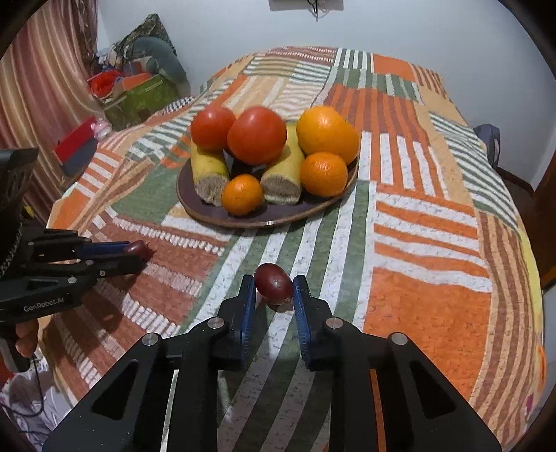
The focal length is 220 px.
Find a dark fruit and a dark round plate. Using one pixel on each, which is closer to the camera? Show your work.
Dark fruit: at (273, 283), depth ≈ 11.7 cm
Dark round plate: at (269, 214), depth ≈ 17.0 cm
Comparison: 11.7 < 17.0
Answer: dark fruit
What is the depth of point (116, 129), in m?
1.175
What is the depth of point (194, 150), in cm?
20.2
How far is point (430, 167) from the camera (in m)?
0.189
